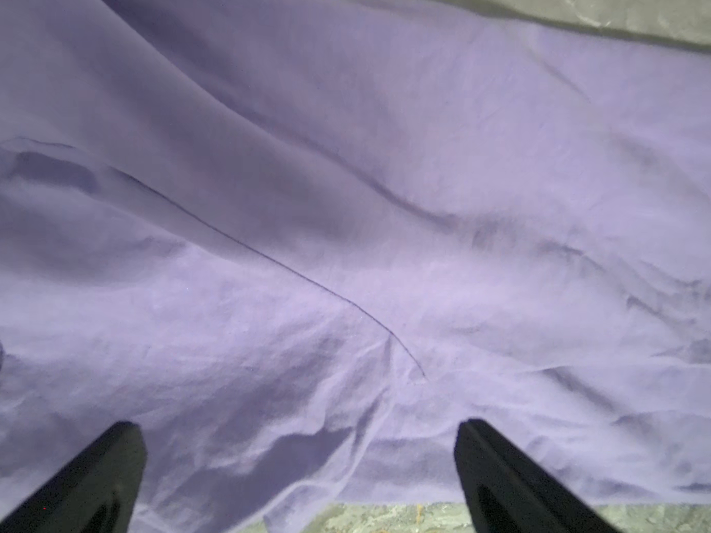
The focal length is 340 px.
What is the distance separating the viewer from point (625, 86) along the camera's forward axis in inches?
6.77

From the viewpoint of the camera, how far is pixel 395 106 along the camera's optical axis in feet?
0.490

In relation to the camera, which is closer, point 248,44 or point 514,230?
point 248,44

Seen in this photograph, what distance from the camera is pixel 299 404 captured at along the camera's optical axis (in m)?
0.174

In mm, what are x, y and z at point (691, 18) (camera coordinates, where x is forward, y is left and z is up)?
(172, -145, 103)

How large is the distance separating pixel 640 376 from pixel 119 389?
0.894 ft

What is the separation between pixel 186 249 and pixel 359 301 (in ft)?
0.271

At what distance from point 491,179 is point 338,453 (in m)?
0.147

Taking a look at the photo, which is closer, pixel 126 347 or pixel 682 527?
pixel 126 347

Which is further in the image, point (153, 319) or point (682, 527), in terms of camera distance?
point (682, 527)

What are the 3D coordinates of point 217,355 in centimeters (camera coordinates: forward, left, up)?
(15.8, 6.7, -4.0)

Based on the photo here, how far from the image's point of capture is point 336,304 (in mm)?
165

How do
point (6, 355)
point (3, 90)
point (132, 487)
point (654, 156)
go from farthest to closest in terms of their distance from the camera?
point (654, 156) → point (6, 355) → point (3, 90) → point (132, 487)

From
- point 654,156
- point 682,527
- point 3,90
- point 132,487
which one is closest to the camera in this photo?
point 132,487

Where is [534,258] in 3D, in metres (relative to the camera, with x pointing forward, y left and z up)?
(0.182, -0.084, 0.004)

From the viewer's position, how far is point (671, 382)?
22.4 cm

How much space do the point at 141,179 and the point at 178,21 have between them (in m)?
0.060

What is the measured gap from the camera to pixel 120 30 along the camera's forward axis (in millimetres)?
117

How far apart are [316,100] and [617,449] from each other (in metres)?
0.249

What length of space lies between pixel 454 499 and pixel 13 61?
294 mm

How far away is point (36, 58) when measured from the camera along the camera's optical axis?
11.2 centimetres

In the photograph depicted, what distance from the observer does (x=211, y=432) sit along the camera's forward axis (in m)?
0.167

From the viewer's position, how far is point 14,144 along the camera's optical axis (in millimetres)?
117
